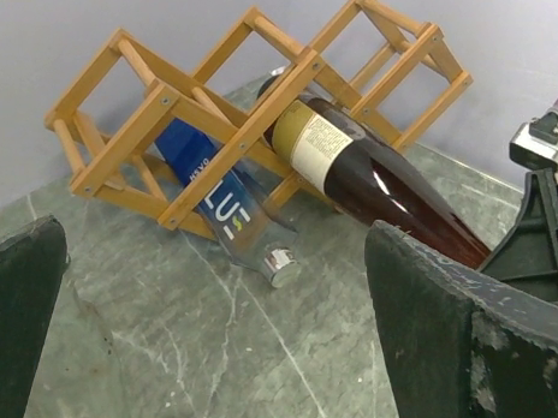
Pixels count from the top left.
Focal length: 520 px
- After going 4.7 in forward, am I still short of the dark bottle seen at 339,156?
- yes
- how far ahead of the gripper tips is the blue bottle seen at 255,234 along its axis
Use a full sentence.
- Moving straight along its axis, the tool tip reaches the level of the blue bottle seen at 255,234 after 7 in.
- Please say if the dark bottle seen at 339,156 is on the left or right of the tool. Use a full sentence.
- To bring the tool in line with the dark bottle seen at 339,156, nudge it right.
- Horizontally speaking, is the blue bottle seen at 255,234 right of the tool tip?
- yes
